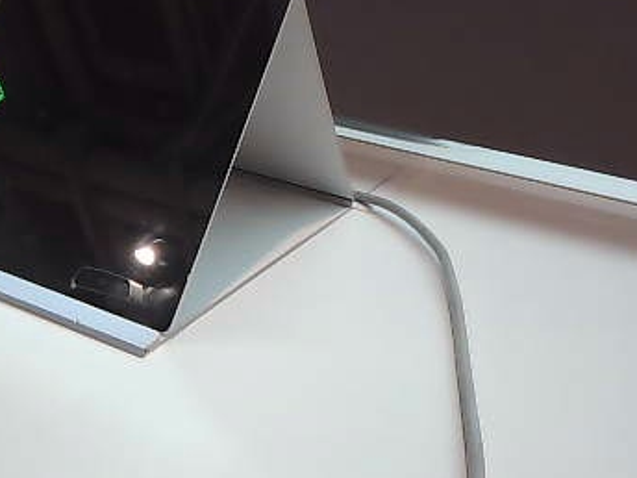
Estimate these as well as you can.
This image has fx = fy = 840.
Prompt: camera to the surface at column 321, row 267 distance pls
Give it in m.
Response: 0.533 m

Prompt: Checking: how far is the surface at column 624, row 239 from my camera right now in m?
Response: 0.623 m

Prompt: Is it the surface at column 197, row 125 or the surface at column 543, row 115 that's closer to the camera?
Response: The surface at column 197, row 125

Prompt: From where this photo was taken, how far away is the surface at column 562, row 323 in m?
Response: 0.503 m

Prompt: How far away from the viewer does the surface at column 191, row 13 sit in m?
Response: 0.471 m

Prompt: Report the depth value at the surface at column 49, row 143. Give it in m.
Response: 0.477 m

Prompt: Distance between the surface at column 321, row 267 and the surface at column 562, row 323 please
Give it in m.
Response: 0.144 m

